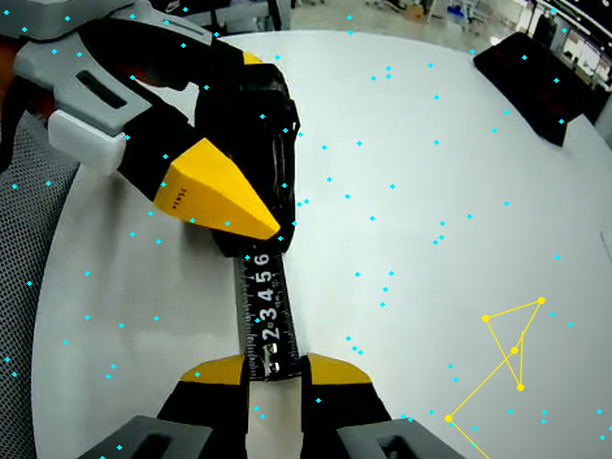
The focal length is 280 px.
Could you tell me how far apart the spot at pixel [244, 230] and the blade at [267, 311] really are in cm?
3.8
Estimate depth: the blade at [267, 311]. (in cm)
11.8
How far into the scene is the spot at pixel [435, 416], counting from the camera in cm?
11.4
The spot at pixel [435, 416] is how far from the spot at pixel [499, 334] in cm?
6.8
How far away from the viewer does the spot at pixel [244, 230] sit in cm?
11.0
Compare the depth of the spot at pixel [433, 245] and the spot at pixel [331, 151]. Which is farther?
spot at pixel [331, 151]
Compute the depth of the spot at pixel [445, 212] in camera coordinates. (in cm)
18.4
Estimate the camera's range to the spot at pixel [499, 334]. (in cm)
13.8
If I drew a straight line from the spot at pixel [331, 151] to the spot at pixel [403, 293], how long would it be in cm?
11.9
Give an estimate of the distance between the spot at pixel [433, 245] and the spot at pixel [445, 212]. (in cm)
3.2
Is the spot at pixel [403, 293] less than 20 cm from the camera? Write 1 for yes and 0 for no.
1
